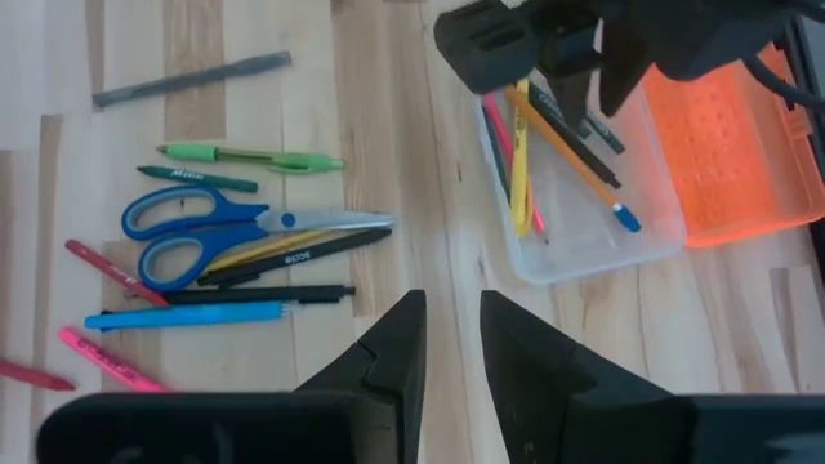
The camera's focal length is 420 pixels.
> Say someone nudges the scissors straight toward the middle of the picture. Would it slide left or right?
right
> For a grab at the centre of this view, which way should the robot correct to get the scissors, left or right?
left
